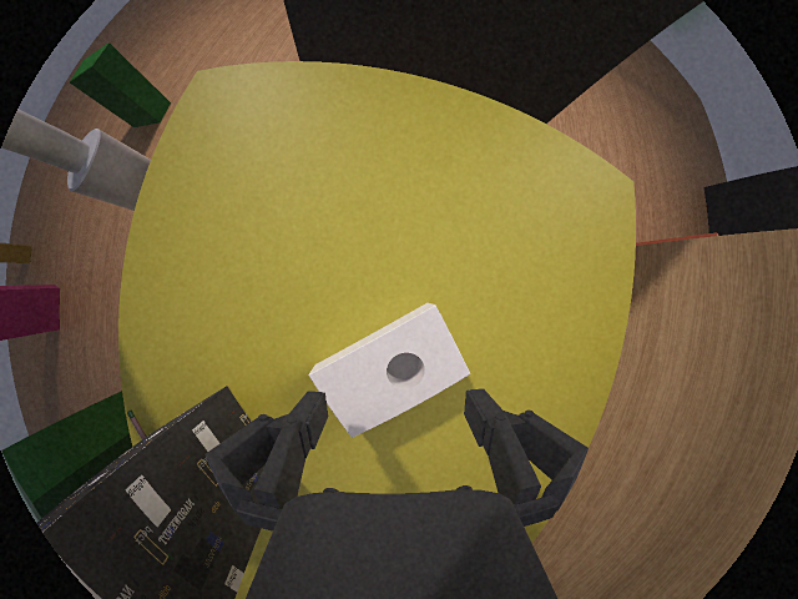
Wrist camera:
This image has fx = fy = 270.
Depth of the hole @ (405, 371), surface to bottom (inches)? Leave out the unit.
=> 0.8
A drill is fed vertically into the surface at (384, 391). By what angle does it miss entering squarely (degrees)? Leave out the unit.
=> 0
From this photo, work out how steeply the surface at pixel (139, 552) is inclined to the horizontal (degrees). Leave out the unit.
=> 90
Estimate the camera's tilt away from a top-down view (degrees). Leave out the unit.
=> 7
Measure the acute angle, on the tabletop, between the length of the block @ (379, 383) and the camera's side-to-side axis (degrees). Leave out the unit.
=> 29
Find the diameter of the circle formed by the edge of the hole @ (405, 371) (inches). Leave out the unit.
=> 1.0
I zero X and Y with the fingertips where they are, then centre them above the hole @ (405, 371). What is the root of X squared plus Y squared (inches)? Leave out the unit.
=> 0.6
